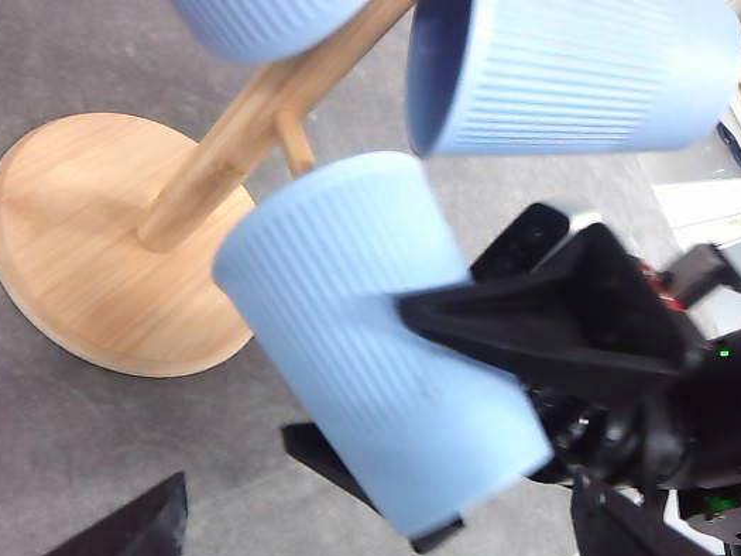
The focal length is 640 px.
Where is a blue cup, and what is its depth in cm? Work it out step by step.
Position in the image: (434, 429)
Opposite edges: (294, 182), (486, 495)
Size in the image = √((486 - 294)² + (495 - 182)²) = 367 px
True size ≈ 10.6 cm
Distance = focal length · true size / size in the image = 640 · 10.6 / 367 = 18.5 cm
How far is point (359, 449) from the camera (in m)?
0.197
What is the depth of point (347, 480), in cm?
21.8
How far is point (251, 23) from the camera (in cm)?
15.6
